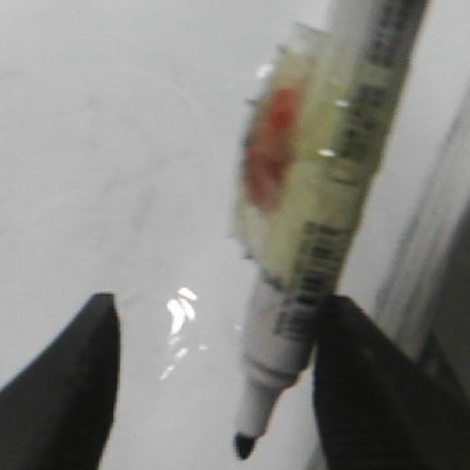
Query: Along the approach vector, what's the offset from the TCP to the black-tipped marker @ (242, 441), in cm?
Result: 1.1 cm
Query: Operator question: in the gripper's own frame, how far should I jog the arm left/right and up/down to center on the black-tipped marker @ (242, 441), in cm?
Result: right 0.6 cm, then down 3.3 cm
